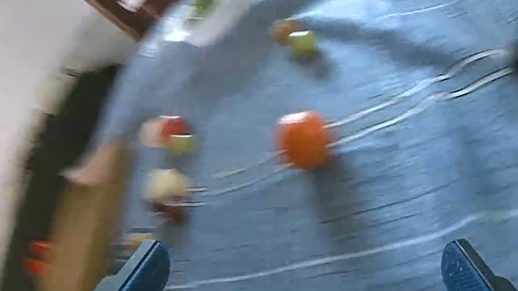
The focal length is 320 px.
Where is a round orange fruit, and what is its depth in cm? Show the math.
Pixel: (303, 133)
Opposite edges: (304, 112), (304, 168)
Apparent span = 168 − 112 = 56 px
Actual span ≈ 3.3 cm
Depth = focal length × actual span ÷ apparent span = 320 × 3.3 ÷ 56 = 18.9 cm
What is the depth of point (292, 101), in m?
0.26
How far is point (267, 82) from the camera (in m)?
0.30
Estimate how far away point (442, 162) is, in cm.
14.9
